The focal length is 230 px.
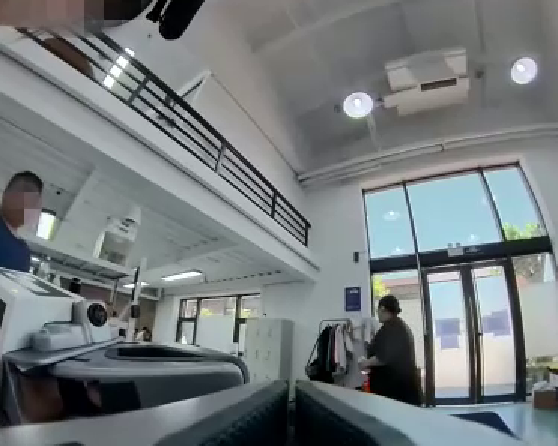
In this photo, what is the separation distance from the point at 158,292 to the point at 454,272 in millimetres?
8196

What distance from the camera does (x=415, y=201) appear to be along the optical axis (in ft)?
14.65

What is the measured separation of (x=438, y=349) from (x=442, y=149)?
3988 mm

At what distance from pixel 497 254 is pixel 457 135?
98.80 inches

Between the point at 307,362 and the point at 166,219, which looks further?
the point at 307,362

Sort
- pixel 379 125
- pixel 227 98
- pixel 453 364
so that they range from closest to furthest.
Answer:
pixel 453 364 → pixel 227 98 → pixel 379 125

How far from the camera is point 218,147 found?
3.42 m

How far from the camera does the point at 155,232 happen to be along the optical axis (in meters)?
3.33

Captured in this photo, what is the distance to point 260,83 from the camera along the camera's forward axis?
427.9 centimetres

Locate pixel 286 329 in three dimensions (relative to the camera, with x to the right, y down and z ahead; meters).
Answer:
(0.138, 2.084, 4.113)

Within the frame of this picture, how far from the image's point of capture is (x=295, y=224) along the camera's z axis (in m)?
4.85

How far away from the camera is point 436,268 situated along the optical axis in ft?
11.99

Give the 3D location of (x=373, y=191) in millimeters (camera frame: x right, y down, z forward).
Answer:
(2177, -783, 5092)

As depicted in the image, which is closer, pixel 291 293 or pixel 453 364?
pixel 453 364

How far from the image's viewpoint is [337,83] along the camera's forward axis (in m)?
4.33

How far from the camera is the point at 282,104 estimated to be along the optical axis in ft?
15.82

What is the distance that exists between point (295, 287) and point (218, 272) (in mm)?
1854

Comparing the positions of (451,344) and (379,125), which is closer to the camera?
(451,344)

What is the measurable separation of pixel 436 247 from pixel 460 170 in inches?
74.44

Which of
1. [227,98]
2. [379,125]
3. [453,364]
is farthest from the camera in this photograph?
[379,125]

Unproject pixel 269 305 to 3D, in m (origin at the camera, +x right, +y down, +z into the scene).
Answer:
(-0.215, 1.853, 4.873)

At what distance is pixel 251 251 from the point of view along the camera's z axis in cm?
318.0

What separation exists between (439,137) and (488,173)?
1.28 metres
